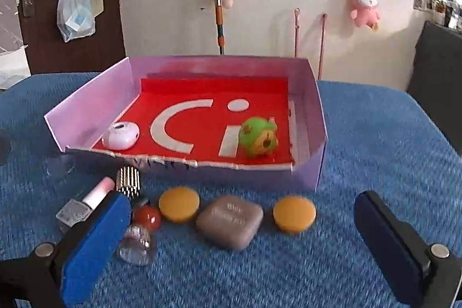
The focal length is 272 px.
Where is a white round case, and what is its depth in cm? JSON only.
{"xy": [120, 135], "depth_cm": 30.5}
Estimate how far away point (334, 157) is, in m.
0.305
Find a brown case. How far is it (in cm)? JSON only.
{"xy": [230, 221], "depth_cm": 20.9}
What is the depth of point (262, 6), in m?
1.361
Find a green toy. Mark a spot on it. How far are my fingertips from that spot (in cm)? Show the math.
Where the fingertips would meet: pixel (243, 189), depth: about 12.9 cm
Green toy: pixel (256, 137), depth: about 28.2 cm
Forward = object depth - fingertip depth = 28.2 - 12.9 = 15.3 cm
Right of the fingertips: about 1.5 cm
Down from the fingertips: about -1.4 cm
Distance = sqrt(forward^2 + right^2 + down^2) = sqrt(15.3^2 + 1.5^2 + (-1.4)^2) = 15.4 cm
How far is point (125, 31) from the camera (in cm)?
152.8
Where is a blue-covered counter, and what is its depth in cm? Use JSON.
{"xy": [240, 303], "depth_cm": 16.1}
